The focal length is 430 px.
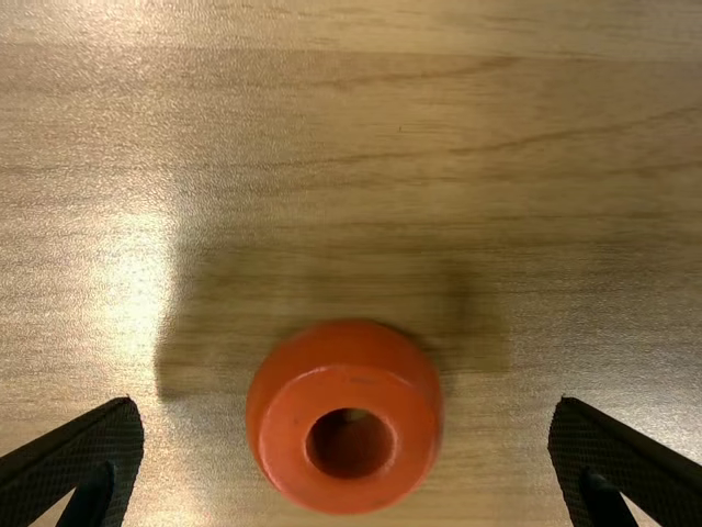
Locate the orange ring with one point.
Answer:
(347, 417)

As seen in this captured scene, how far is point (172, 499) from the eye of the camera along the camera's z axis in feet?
0.372

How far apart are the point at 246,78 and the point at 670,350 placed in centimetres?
11.8

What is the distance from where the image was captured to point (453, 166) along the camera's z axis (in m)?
0.090

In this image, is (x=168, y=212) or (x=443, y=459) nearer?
(x=168, y=212)

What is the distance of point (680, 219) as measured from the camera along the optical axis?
0.094m

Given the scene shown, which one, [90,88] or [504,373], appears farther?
[504,373]

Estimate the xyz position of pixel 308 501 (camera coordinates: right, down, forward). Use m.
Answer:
(-0.007, 0.050, 0.090)

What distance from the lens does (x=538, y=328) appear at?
0.333 feet

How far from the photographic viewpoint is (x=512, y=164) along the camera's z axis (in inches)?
3.55

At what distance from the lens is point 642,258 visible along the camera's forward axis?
97 mm

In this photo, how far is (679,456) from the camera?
0.065 metres

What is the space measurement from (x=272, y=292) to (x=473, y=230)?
0.047m

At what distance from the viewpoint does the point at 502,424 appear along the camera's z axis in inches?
4.29

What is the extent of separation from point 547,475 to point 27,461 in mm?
118

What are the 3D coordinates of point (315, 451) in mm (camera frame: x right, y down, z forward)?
(-6, 39, 90)

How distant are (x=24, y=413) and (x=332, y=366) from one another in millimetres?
83
